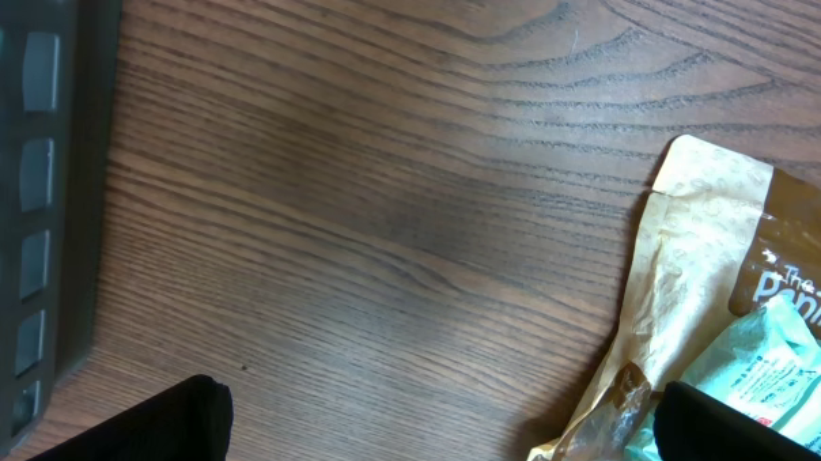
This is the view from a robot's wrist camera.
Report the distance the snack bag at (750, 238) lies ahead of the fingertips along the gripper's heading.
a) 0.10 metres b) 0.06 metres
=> a) 0.10 metres
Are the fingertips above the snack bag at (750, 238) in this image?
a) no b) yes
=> a) no
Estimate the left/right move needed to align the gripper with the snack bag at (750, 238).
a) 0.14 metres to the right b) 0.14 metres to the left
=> a) 0.14 metres to the right
